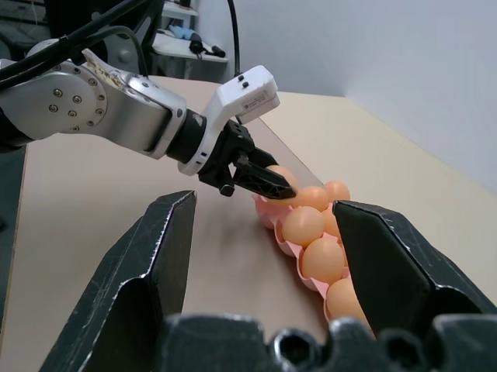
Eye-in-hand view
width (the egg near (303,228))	3.9 cm
